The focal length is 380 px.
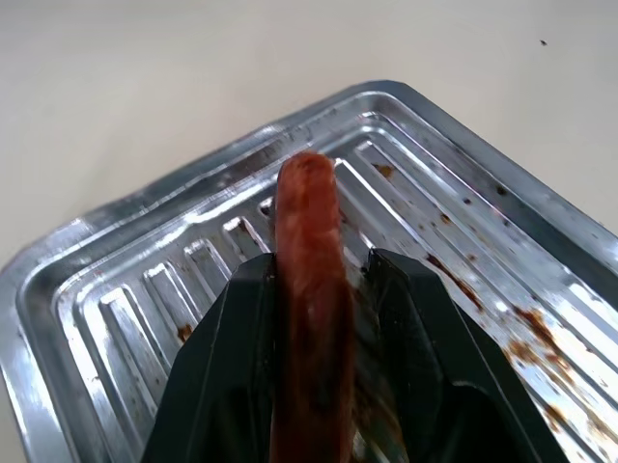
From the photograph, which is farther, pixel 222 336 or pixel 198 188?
pixel 198 188

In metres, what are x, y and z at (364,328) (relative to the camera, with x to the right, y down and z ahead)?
(0.016, 0.025, 0.098)

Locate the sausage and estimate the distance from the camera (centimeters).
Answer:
(307, 222), 9.0 centimeters

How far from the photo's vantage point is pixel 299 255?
0.09m

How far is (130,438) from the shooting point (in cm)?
8.8

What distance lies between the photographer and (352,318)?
84 mm

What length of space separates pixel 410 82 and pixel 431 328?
0.11 meters

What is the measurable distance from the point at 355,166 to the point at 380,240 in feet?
0.09

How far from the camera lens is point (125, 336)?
102 mm

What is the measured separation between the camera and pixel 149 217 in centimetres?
11.2

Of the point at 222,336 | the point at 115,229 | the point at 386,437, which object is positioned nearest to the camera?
the point at 222,336

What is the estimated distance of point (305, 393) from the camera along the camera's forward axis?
75mm

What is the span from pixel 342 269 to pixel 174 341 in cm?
5.1

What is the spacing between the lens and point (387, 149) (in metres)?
0.13

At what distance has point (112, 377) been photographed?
0.316ft

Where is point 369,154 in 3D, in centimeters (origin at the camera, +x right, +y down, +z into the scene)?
(2.3, -2.5, 13.0)

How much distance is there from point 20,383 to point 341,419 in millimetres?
76

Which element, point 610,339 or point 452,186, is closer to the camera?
point 610,339
